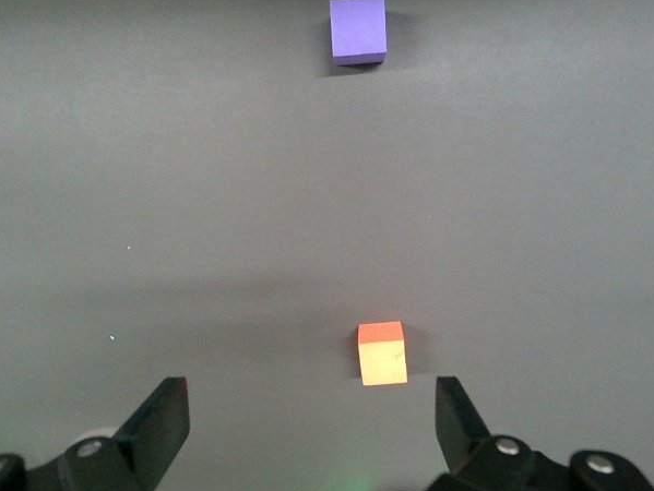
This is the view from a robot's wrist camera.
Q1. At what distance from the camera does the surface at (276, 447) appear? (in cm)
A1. 68

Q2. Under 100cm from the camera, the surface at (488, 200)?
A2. Yes

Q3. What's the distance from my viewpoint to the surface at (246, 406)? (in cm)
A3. 67

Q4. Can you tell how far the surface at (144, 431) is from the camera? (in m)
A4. 0.12

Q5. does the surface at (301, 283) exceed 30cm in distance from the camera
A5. Yes

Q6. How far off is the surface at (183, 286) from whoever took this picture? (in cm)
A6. 63

